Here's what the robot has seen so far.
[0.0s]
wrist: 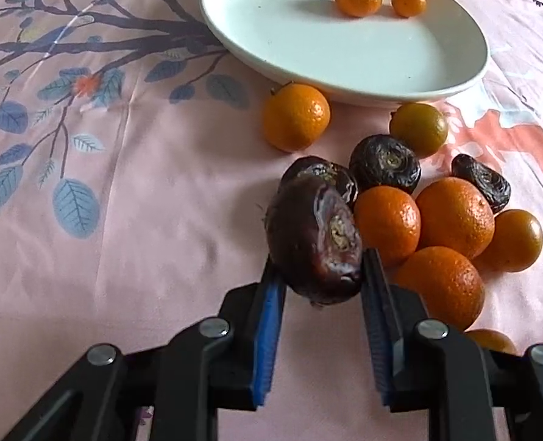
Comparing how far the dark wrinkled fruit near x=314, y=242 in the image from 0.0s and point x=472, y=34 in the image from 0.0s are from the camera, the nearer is the dark wrinkled fruit near x=314, y=242 in the image from 0.0s.
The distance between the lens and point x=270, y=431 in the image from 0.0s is 14.3 cm.
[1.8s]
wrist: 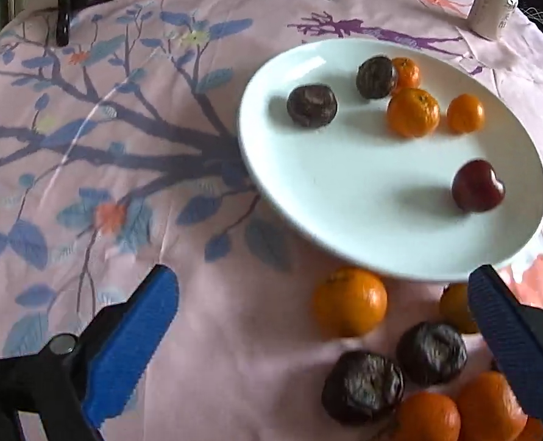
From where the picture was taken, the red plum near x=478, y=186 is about 23.8 cm away.
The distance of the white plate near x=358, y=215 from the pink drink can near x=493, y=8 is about 41.8 cm.
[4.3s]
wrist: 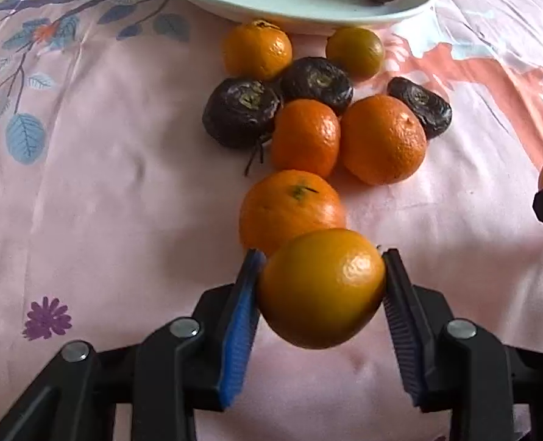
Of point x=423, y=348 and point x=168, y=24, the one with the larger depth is point x=168, y=24.
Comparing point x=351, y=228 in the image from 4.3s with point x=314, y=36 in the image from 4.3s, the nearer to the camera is point x=351, y=228 in the image from 4.3s.
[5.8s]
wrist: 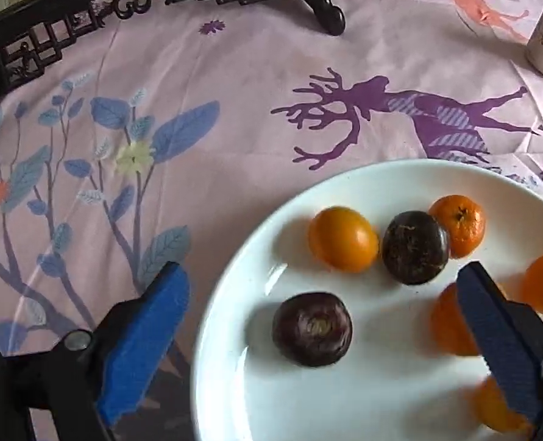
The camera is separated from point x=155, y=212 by 24.3 cm.
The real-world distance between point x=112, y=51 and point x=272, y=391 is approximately 33.4 cm.
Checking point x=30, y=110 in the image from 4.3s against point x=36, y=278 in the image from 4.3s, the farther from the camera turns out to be point x=30, y=110 in the image from 4.3s.
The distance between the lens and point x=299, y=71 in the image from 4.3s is 19.9 cm.
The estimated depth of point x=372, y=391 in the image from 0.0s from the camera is 15.3 cm.
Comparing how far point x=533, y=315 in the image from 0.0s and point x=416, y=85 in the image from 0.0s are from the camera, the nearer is point x=533, y=315 in the image from 0.0s.
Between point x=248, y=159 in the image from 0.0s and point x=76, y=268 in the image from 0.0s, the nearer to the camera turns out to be point x=76, y=268 in the image from 0.0s.
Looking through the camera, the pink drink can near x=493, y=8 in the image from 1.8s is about 40.3 cm away.
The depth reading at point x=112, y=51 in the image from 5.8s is 32.7 cm.
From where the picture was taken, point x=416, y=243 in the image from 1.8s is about 24.3 cm away.
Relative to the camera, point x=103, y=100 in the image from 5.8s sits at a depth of 29.3 cm.
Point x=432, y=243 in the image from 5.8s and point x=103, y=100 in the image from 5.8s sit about 28.1 cm from each other.
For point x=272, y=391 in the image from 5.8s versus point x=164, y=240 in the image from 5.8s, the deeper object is point x=164, y=240 in the image from 5.8s.
